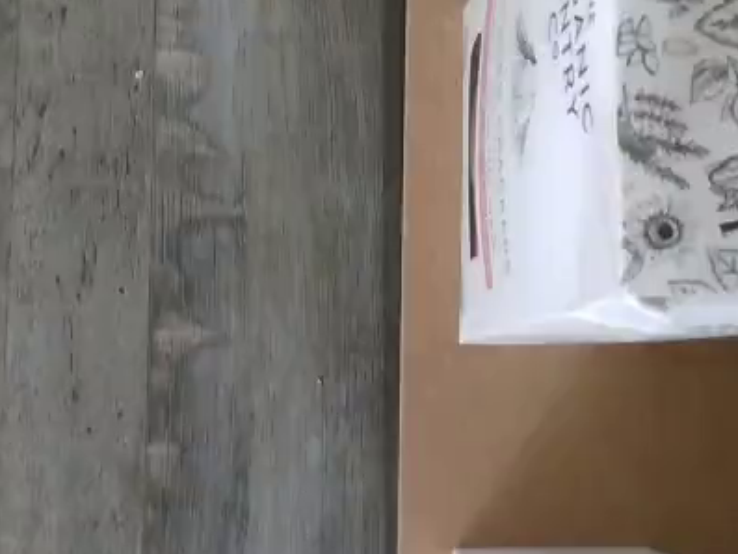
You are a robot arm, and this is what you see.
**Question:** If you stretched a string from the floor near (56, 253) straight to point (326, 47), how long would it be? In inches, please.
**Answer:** 5.4 inches

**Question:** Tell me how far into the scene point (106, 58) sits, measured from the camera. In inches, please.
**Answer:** 17.7 inches

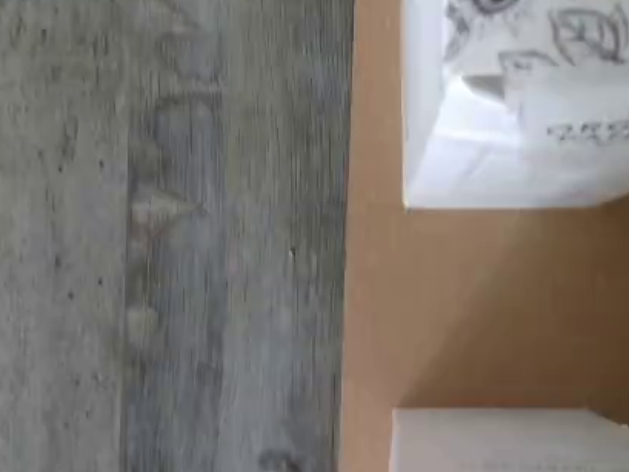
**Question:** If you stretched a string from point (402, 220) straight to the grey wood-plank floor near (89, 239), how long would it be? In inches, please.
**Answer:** 5.7 inches

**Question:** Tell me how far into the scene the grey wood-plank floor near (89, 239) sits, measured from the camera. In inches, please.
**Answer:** 15.3 inches

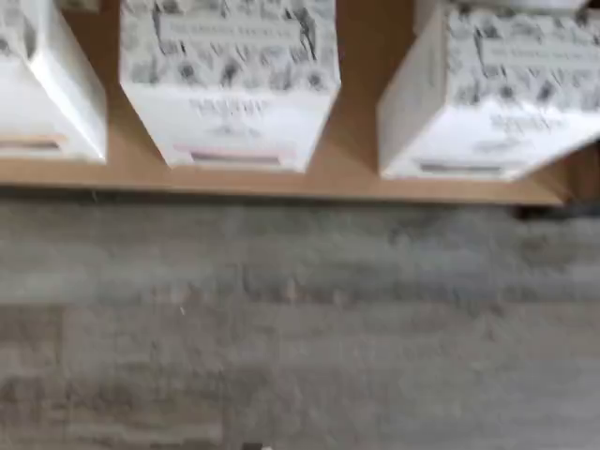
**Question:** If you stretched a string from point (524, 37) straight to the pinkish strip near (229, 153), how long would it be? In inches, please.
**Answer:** 8.6 inches

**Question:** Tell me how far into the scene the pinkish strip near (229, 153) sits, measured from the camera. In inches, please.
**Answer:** 17.1 inches

